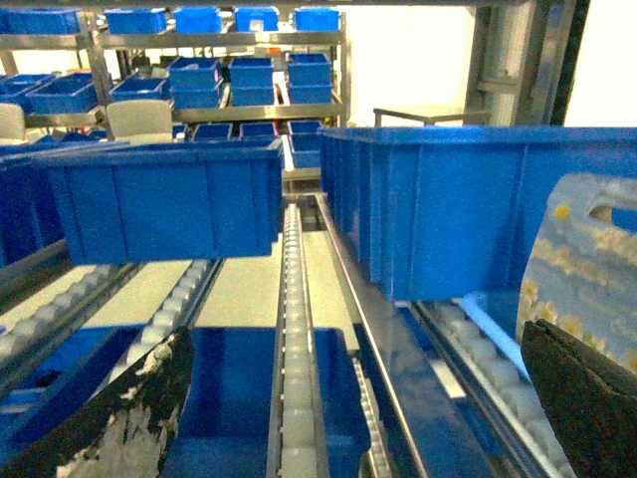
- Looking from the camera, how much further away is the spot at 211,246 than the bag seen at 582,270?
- Around 0.356 m, I think.
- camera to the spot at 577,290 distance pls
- The spot at 577,290 sits about 0.271 m away.
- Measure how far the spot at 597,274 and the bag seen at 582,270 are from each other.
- Approximately 0.013 m.
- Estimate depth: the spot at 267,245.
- That's 0.639 m.
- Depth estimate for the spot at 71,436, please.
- 0.063 m, roughly.
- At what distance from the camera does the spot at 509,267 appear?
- About 0.402 m.
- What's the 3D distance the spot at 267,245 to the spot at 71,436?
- About 0.580 m apart.
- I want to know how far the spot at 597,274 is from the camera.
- Its depth is about 0.256 m.
